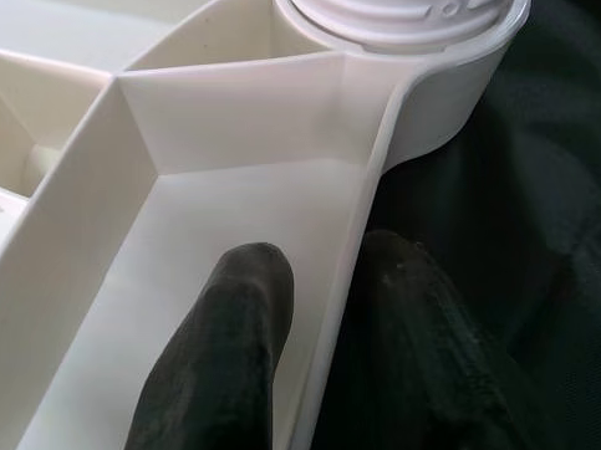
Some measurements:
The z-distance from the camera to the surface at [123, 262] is 0.133 m.
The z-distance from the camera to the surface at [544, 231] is 0.127 m.
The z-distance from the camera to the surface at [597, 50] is 0.162 m.
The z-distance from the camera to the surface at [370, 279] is 0.078 m.
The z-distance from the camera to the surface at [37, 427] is 0.110 m.
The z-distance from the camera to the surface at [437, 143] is 0.136 m.
